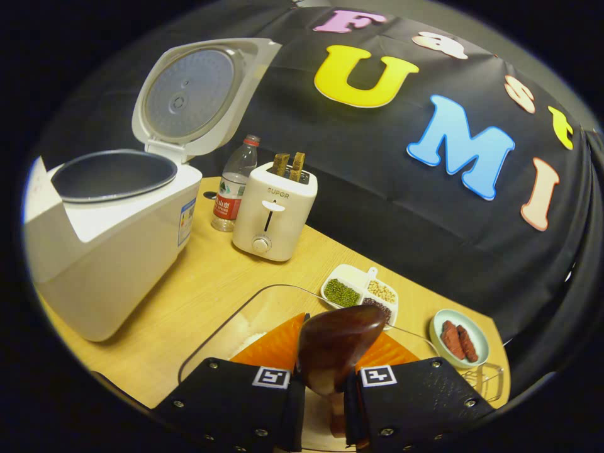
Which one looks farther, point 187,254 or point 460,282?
point 460,282

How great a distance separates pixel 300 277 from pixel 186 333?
22.6 centimetres

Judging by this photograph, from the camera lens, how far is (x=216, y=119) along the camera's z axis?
8.45 inches

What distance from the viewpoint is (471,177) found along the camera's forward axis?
17.37 inches

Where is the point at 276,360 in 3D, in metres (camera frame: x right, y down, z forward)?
(-0.014, 0.072, 0.076)

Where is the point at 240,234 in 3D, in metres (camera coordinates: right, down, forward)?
(-0.108, 0.016, 0.345)

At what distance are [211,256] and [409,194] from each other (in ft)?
1.765

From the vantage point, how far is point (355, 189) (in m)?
0.581

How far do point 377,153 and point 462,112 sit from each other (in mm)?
364

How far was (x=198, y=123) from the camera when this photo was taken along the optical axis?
0.224m

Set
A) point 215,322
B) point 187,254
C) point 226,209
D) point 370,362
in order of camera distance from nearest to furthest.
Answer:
point 370,362
point 215,322
point 187,254
point 226,209

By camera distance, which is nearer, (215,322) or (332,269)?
(215,322)

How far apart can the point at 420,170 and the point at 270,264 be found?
0.502 metres

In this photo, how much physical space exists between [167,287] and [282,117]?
637 mm

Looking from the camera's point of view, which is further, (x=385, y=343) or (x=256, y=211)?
(x=256, y=211)

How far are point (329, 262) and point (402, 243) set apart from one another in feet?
0.926

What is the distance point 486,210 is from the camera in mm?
440

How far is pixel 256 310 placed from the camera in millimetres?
252

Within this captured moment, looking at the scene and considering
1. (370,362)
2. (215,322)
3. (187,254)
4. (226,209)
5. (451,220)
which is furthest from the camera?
(451,220)

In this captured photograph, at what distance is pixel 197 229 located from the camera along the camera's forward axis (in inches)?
14.79

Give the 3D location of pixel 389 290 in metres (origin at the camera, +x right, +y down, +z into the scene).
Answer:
(0.179, 0.153, 0.375)

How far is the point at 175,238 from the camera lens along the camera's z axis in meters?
0.220

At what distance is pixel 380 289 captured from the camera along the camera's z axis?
0.371m
